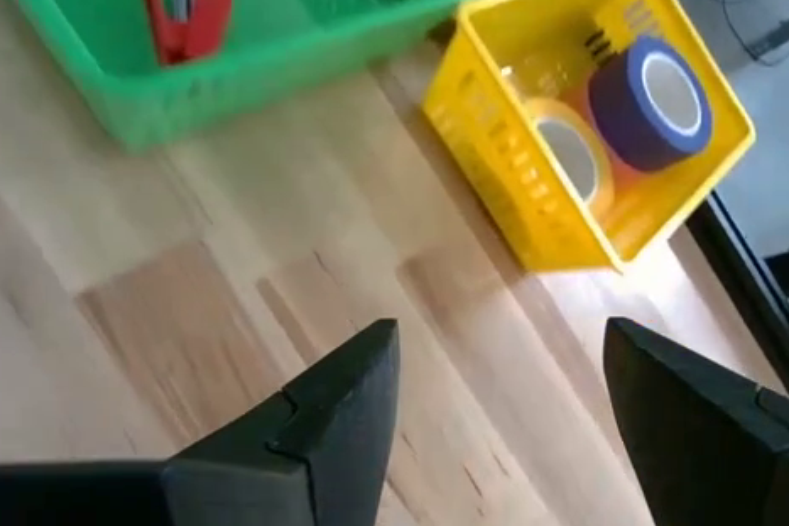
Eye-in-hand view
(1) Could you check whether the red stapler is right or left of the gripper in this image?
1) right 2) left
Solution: 2
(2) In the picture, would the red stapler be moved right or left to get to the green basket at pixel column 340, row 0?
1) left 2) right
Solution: 2
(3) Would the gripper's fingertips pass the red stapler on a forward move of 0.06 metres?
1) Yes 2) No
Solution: 2
